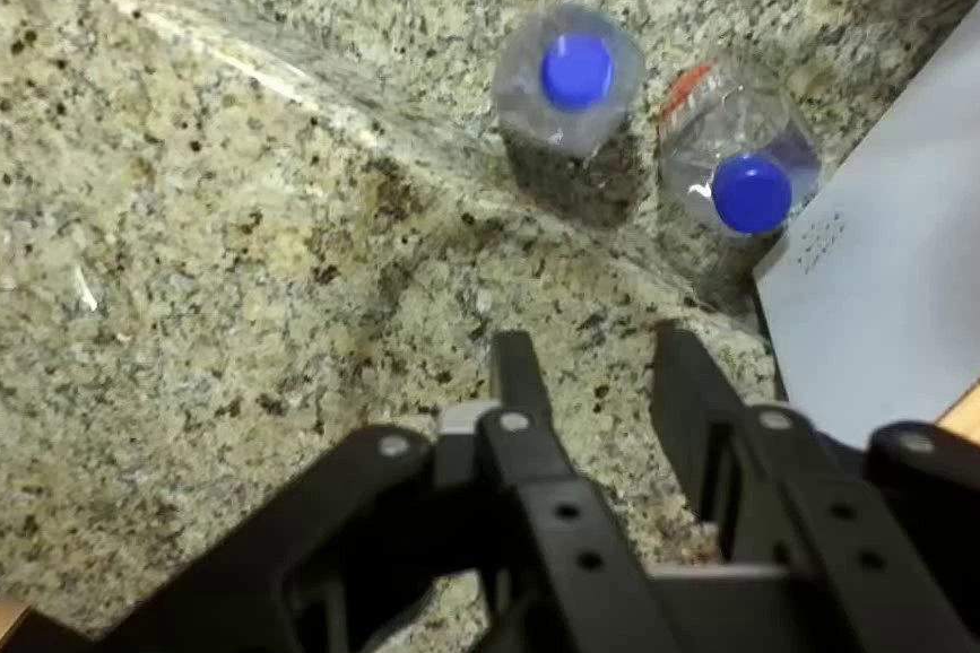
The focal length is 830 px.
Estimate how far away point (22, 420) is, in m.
0.568
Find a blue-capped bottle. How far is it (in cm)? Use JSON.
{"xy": [740, 165], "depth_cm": 34.3}
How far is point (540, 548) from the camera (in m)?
0.091
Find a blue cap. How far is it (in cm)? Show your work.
Position in the image: (574, 58)
Endpoints: (577, 33), (577, 110)
Size in pixels = 110 − 33 = 77 px
Physical size ≈ 3.3 cm
Depth = focal length × physical size ÷ size in pixels = 830 × 3.3 ÷ 77 = 35.6 cm
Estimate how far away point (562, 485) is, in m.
0.104
